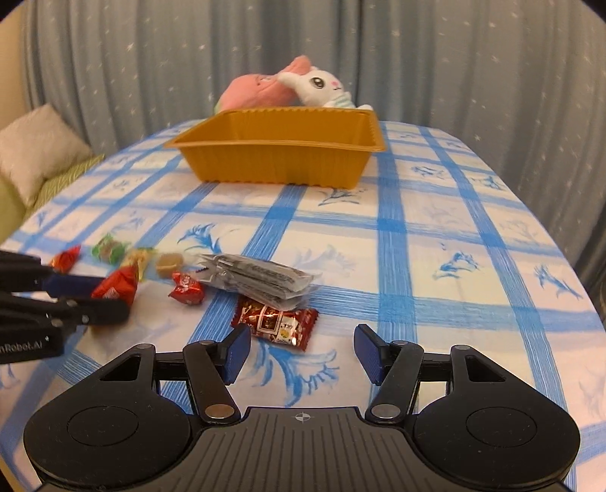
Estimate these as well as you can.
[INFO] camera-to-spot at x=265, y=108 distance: 17.1 inches.
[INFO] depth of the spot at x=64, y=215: 12.4 inches.
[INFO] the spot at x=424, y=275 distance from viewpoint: 8.4 inches.
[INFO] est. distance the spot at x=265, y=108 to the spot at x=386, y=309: 15.9 inches.
